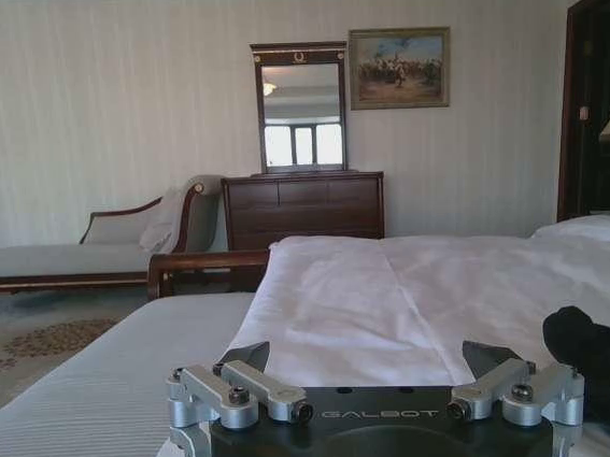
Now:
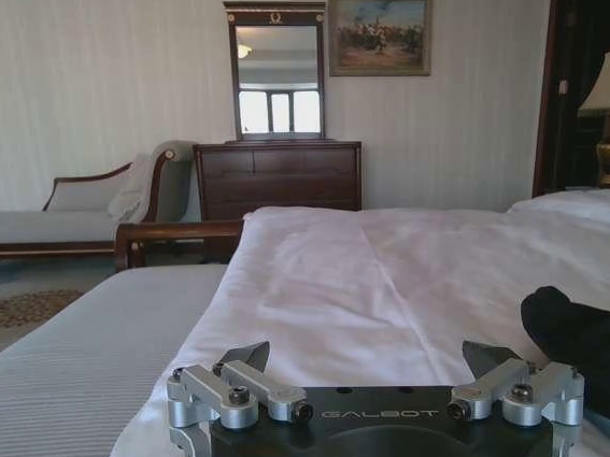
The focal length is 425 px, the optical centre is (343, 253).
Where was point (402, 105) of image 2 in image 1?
[423, 136]
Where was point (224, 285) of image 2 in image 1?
[253, 310]
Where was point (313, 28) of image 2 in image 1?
[335, 65]
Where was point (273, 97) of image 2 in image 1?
[297, 131]
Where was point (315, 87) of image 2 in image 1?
[337, 121]
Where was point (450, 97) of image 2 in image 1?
[470, 126]
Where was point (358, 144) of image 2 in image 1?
[380, 174]
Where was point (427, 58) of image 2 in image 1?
[446, 90]
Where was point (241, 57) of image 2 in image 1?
[266, 94]
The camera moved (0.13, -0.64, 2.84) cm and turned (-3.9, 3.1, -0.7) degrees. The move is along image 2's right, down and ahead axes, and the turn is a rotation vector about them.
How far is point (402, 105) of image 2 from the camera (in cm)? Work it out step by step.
Same point in image 1: (423, 136)
Lens distortion: small
Corrected for the turn = (423, 136) rotated by (3.9, -3.1, 0.7) degrees = (402, 106)
Parallax in y = 106 - 105 = 1 px, too small to triangulate
Depth by eye ~ 336.3 cm
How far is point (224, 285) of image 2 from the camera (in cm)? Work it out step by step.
Same point in image 1: (253, 310)
Lens distortion: small
Corrected for the turn = (253, 310) rotated by (3.9, -3.1, 0.7) degrees = (229, 280)
Parallax in x = 229 - 224 = 5 px, too small to triangulate
Depth by eye ~ 77.5 cm
